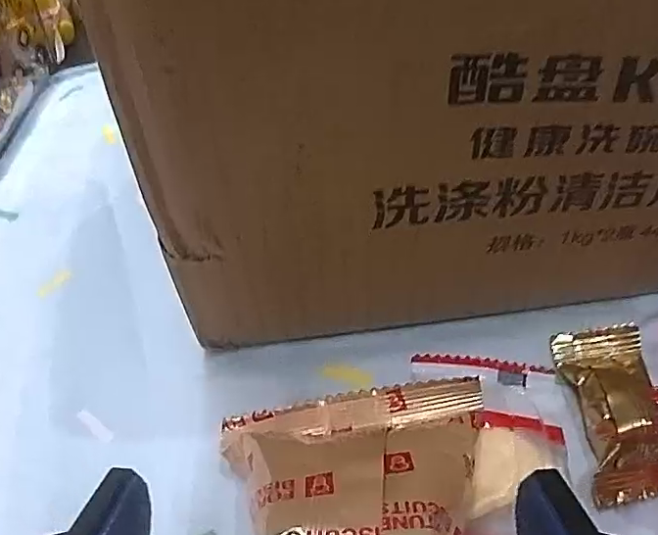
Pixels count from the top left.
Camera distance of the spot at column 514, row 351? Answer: 17.3 cm
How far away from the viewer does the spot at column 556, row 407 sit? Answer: 15.9 cm
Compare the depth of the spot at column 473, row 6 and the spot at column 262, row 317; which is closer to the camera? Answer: the spot at column 473, row 6
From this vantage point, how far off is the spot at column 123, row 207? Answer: 22.8 cm
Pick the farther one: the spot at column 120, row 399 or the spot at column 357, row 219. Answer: the spot at column 120, row 399
